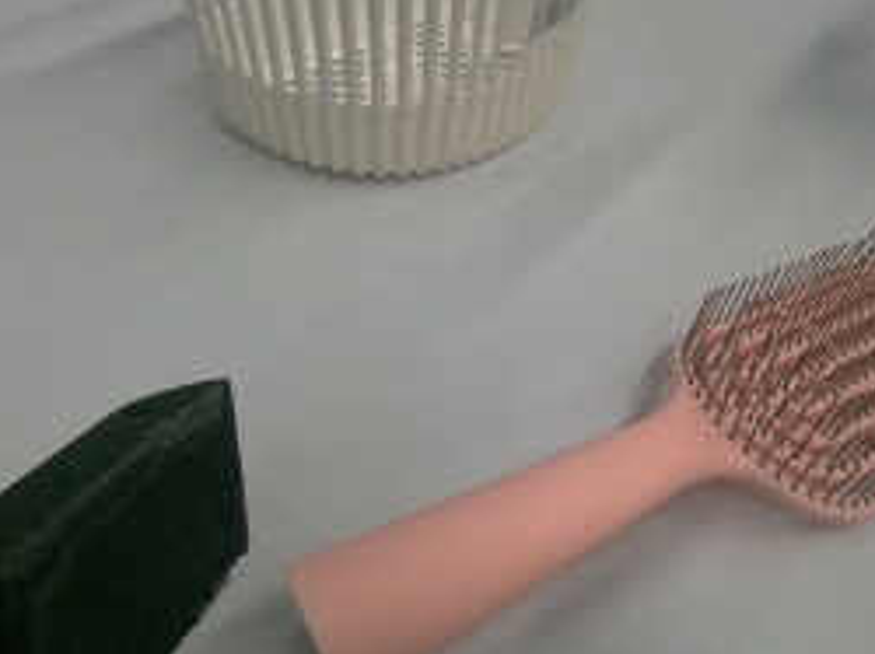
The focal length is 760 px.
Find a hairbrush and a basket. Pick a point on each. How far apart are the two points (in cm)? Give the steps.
Hairbrush: pixel (848, 361), depth ≈ 22.4 cm
Basket: pixel (390, 47), depth ≈ 22.3 cm
Gap in the image plane ≈ 16.4 cm
Depth gap = 22.4 − 22.3 = 0.1 cm
Straight-line distance = √(gap in the image plane² + depth gap²) = √(16.4² + 0.1²) = 16.4 cm
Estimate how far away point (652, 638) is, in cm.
17.5
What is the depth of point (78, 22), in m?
0.304
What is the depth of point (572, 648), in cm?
17.1
